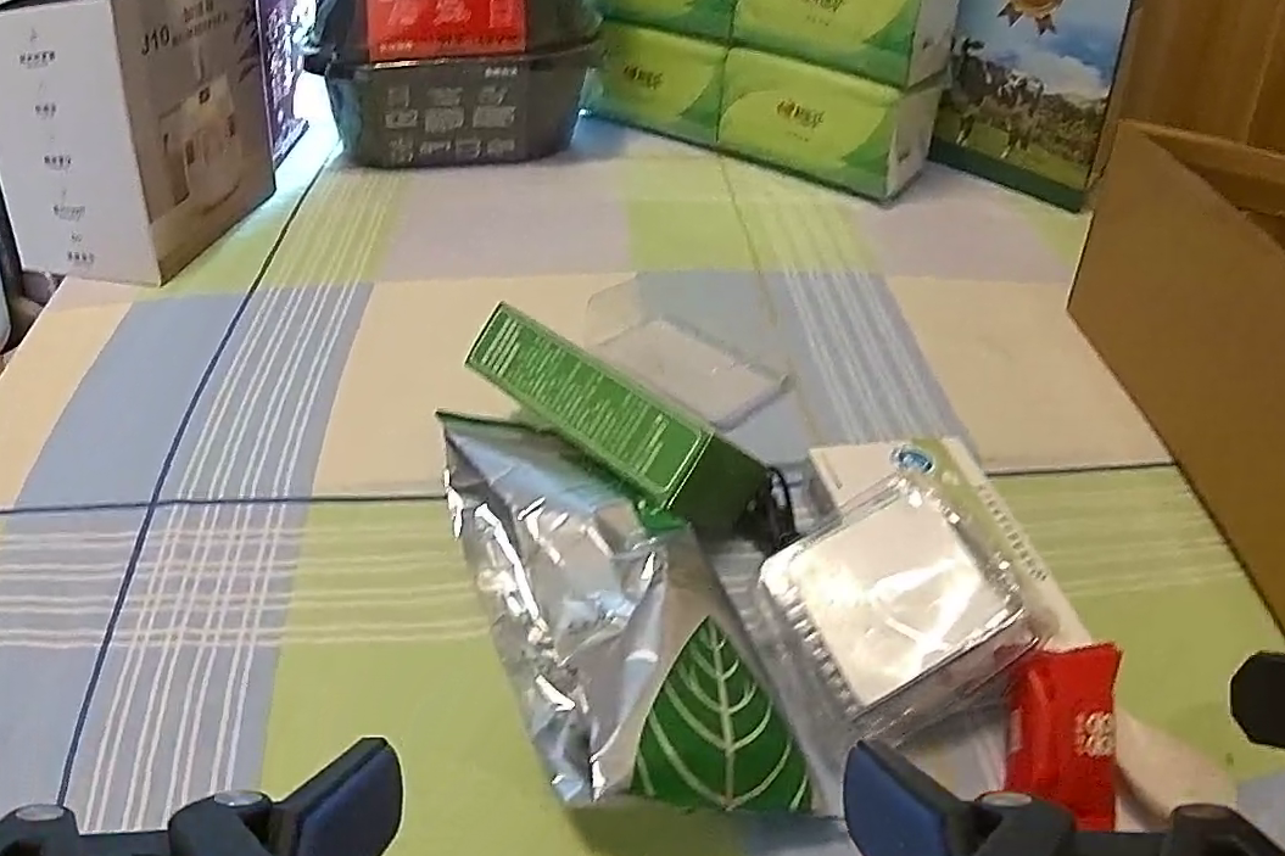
Suppose the green leaf at pixel x=608, y=637 and the white block at pixel x=894, y=600 trade spots. Would the green leaf at pixel x=608, y=637 then be the one farther right in the image?
yes
After a 90-degree clockwise rotation of the image, is the green leaf at pixel x=608, y=637 positioned above or below the white block at pixel x=894, y=600?
above
